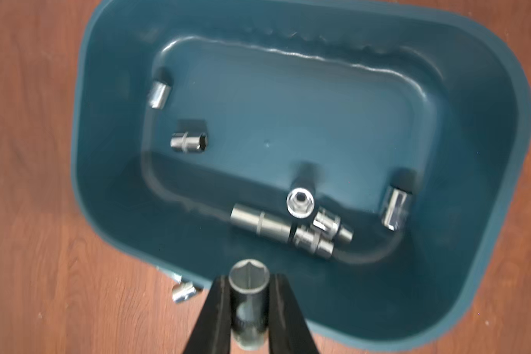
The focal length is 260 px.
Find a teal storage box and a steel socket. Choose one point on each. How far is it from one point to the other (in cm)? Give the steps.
Teal storage box: at (486, 117), depth ≈ 13.1 cm
Steel socket: at (248, 312), depth ≈ 8.1 cm
Gap across the image ≈ 13.5 cm
Depth gap = 13.1 − 8.1 = 5.0 cm
Total distance = √(gap across the image² + depth gap²) = √(13.5² + 5.0²) = 14.4 cm
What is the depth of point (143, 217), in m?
0.207
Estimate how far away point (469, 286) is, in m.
0.125
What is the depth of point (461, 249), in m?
0.133
